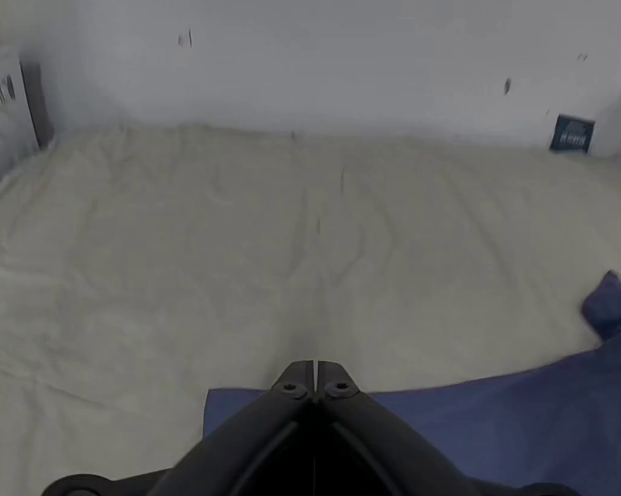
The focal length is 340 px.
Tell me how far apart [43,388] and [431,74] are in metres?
1.07

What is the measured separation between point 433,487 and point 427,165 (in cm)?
75.1

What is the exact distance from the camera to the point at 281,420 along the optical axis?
80mm

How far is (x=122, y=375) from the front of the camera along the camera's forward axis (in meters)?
0.30

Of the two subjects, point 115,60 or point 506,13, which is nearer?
point 506,13

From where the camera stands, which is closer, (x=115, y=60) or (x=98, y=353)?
(x=98, y=353)

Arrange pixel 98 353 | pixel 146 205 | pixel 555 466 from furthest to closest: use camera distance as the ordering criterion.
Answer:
pixel 146 205
pixel 98 353
pixel 555 466

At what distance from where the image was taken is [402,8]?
2.448 feet

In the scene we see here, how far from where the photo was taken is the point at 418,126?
3.117 feet

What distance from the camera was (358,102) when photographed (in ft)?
3.03

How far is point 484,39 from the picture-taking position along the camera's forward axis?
0.77 metres

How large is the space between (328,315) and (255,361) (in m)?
0.10

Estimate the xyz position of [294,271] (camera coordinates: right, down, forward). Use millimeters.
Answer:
(-20, 31, 439)

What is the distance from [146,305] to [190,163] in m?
0.41

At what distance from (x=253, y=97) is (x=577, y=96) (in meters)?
1.06

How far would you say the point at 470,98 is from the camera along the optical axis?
2.890ft

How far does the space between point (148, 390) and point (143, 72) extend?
3.203 ft

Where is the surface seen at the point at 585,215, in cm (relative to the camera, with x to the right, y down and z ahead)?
(57.9, -5.5, 56.9)

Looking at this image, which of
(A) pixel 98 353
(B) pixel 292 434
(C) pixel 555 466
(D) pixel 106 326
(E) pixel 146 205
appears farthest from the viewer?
(E) pixel 146 205

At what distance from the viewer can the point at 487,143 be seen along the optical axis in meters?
0.96

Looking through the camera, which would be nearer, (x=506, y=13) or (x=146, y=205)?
(x=146, y=205)

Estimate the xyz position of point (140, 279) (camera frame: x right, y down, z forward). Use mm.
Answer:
(-221, 45, 412)

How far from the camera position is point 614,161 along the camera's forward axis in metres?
0.86
